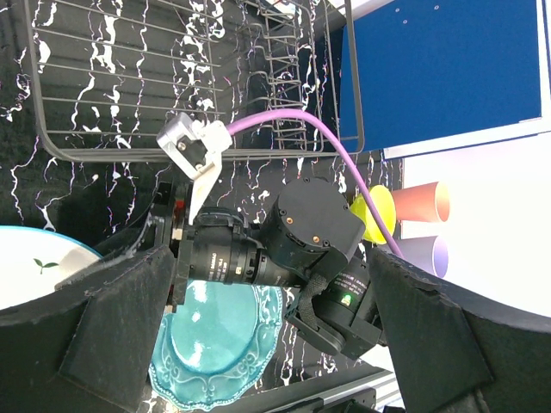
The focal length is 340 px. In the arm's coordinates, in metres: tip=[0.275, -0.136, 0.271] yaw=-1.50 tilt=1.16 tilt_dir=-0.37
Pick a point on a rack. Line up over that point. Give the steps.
Rack: at (117, 66)
Where the gripper would land: (89, 247)
Offset right in the picture ≈ 0.014 m
Offset up in the picture ≈ 0.196 m
Picture right, in the arm's axes = (cos(yaw), sin(yaw)) = (cos(-1.50), sin(-1.50)) = (0.071, -0.997)
Picture up, in the arm's axes = (-sin(yaw), cos(yaw)) = (0.997, 0.071)
Move = offset right · picture right + offset up · picture up = 0.014 · (0.071, -0.997) + 0.196 · (0.997, 0.071) = (0.196, 0.000) m
Goal = tip + move = (0.275, -0.136) + (0.196, 0.000) = (0.471, -0.136) m
Distance to move = √(0.196² + 0.000²) = 0.196 m
Lined up before moving (within 0.02 m)? 0.196 ≥ 0.02, so no
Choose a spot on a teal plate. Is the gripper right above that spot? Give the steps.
Teal plate: at (215, 346)
Where the gripper would land: (89, 247)
Offset right in the picture ≈ 0.154 m
Offset up in the picture ≈ -0.123 m
Picture right, in the arm's axes = (cos(yaw), sin(yaw)) = (cos(-1.50), sin(-1.50)) = (0.071, -0.997)
Picture up, in the arm's axes = (-sin(yaw), cos(yaw)) = (0.997, 0.071)
Move = offset right · picture right + offset up · picture up = 0.154 · (0.071, -0.997) + (-0.123) · (0.997, 0.071) = (-0.112, -0.162) m
Goal = tip + move = (0.275, -0.136) + (-0.112, -0.162) = (0.163, -0.298) m
Distance to move = √((-0.112)² + (-0.162)²) = 0.197 m
Lined up (within 0.02 m)? 0.197 ≥ 0.02, so no
